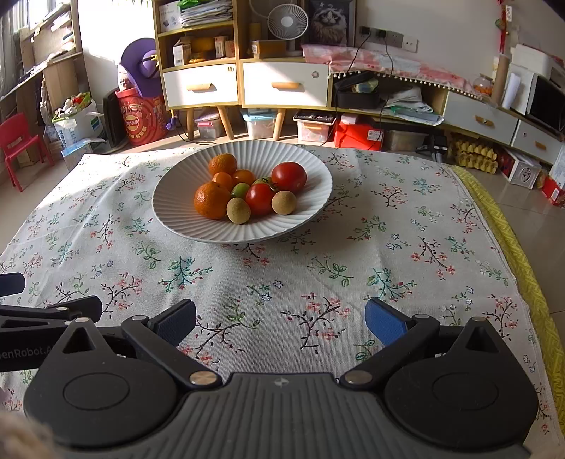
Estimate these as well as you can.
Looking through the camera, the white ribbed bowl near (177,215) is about 26 centimeters away.
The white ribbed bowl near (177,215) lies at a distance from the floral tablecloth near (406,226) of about 25 centimeters.
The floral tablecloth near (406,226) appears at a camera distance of 28 centimeters.
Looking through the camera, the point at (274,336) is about 20 centimeters away.
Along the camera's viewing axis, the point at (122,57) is 84 centimeters out.
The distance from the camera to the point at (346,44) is 96 centimeters.
